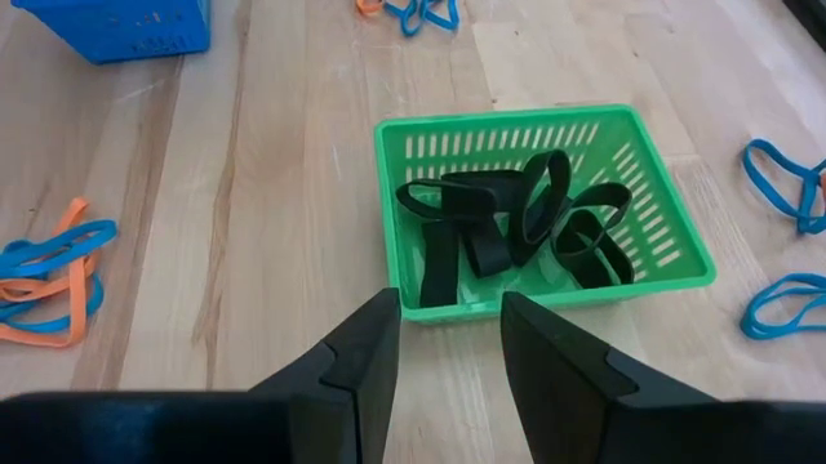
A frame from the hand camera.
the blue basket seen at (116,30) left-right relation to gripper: left
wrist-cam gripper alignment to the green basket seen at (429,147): 3 mm to the left; 17 mm up
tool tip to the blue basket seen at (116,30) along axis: 228 mm
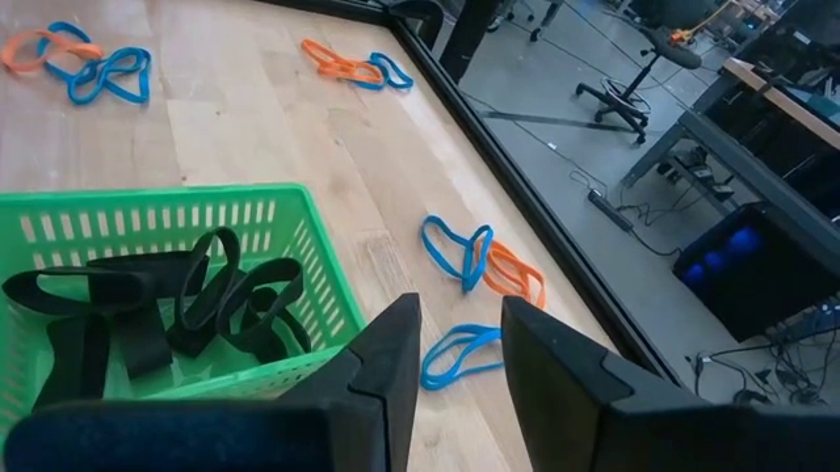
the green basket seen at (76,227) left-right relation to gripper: left
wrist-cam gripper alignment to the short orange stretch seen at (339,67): 104 mm to the left; 68 mm up
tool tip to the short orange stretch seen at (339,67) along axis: 409 mm
